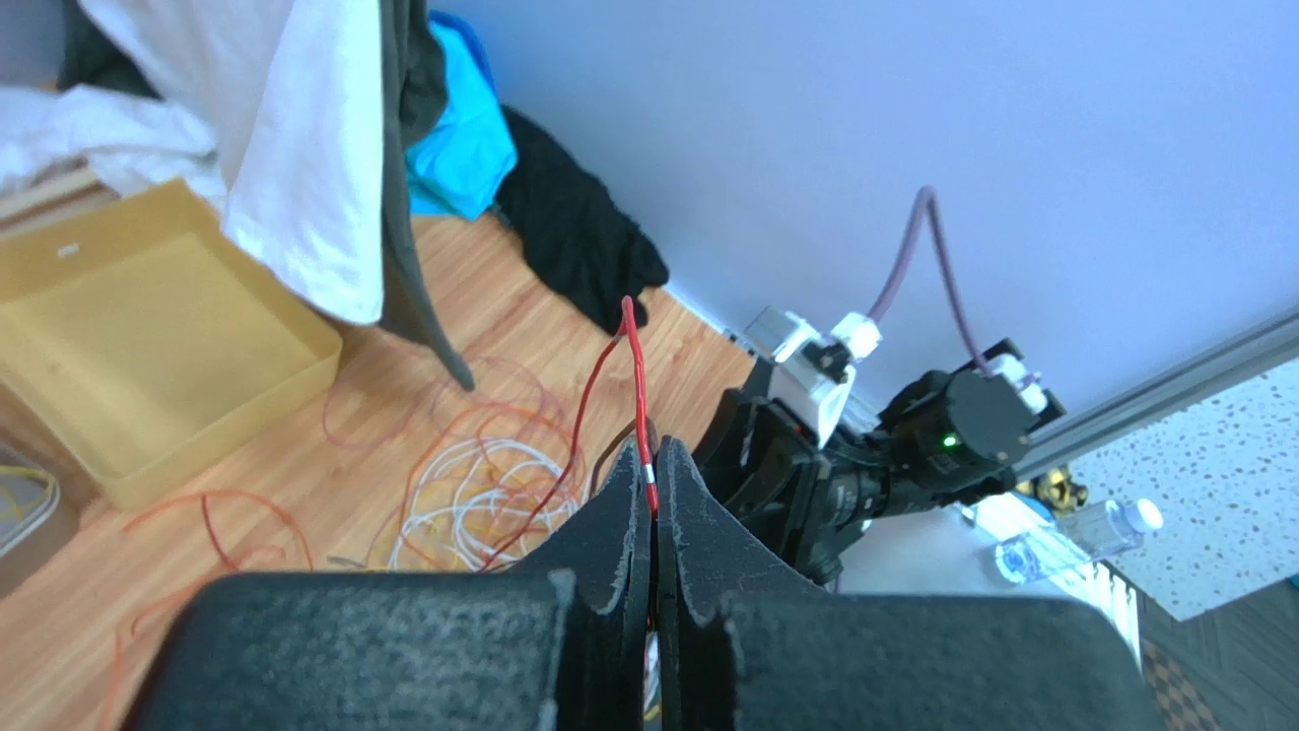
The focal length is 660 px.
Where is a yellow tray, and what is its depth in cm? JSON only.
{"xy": [164, 351], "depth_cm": 51.9}
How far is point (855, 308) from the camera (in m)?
0.771
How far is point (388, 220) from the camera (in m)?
0.378
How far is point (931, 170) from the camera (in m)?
0.639
